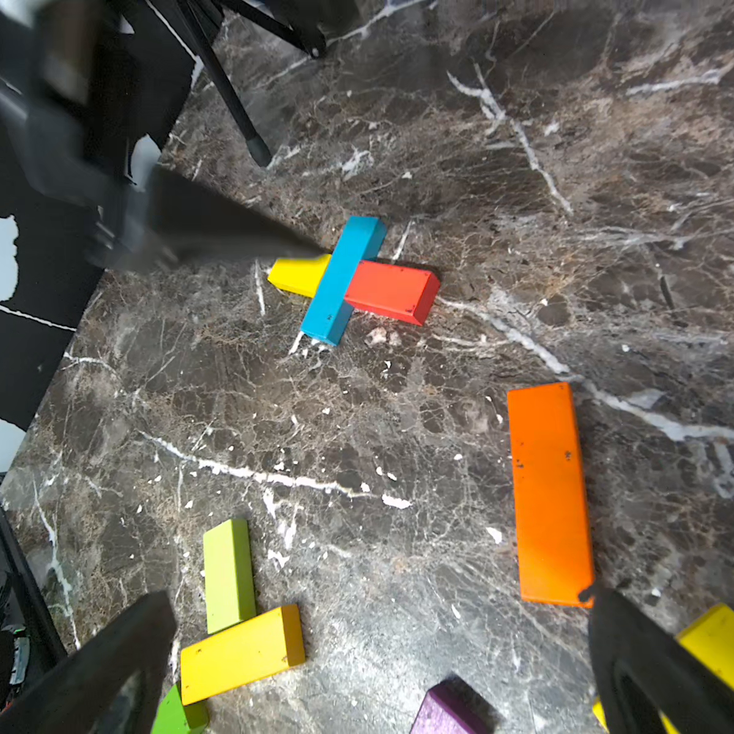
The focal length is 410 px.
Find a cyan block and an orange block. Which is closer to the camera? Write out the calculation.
Cyan block: at (363, 235), depth ≈ 29.7 cm
Orange block: at (555, 548), depth ≈ 17.5 cm
Depths: 17.5 < 29.7
Closer: orange block
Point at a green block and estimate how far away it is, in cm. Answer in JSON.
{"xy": [224, 541], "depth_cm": 27.8}
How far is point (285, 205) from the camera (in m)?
0.384
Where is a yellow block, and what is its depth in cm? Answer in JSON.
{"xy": [252, 651], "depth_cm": 24.0}
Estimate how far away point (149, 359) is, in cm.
43.4
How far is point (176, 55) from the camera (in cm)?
62.0
